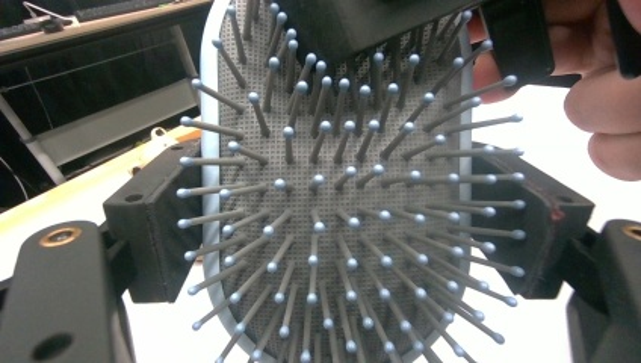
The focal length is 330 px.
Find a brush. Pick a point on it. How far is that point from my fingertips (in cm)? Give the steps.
Where the fingertips would meet: pixel (335, 167), depth ≈ 10.8 cm
Brush: pixel (340, 209), depth ≈ 9.1 cm
Ahead = object depth - fingertip depth = 9.1 - 10.8 = -1.7 cm
Right of the fingertips ≈ 0.1 cm
Down from the fingertips ≈ 1.2 cm
Distance = sqrt(ahead^2 + right^2 + down^2) = sqrt((-1.7)^2 + 0.1^2 + 1.2^2) = 2.1 cm
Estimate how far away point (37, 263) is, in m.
0.061
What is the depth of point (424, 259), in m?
0.085
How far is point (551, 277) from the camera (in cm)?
7.8
